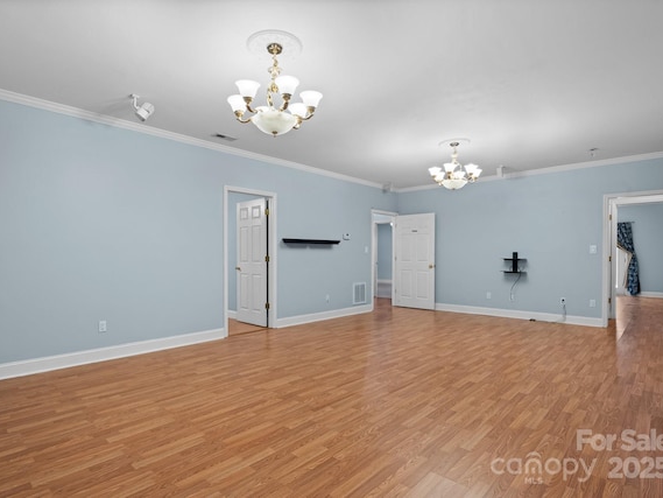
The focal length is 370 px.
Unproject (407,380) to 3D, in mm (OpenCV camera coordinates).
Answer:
(746, 1302, 3679)

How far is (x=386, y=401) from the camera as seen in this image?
3159mm

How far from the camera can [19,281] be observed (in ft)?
12.2

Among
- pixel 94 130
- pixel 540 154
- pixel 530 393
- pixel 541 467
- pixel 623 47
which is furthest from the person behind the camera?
pixel 540 154

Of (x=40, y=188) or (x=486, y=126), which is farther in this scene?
(x=486, y=126)

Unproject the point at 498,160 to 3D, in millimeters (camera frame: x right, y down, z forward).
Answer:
(2821, -1502, 6343)

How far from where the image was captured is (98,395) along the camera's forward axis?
3.23 metres

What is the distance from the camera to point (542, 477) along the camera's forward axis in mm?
2120

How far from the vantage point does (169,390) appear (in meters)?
3.39

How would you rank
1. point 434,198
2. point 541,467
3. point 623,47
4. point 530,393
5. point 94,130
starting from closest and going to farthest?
point 541,467, point 623,47, point 530,393, point 94,130, point 434,198

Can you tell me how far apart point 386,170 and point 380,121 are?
268 cm

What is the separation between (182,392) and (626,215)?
42.0 feet

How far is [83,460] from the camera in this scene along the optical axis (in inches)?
87.3

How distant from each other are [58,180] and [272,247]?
3101mm

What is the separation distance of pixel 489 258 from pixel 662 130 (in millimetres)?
3477

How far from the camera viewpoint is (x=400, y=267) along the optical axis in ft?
29.1

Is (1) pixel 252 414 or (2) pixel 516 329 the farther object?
(2) pixel 516 329

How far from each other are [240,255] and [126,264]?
254 centimetres

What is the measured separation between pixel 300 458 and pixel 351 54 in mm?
2910

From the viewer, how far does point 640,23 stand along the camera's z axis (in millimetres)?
2545

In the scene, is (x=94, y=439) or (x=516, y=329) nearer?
(x=94, y=439)

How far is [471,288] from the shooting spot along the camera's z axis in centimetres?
788

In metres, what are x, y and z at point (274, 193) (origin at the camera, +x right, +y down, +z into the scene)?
(-0.97, -0.95, 6.26)
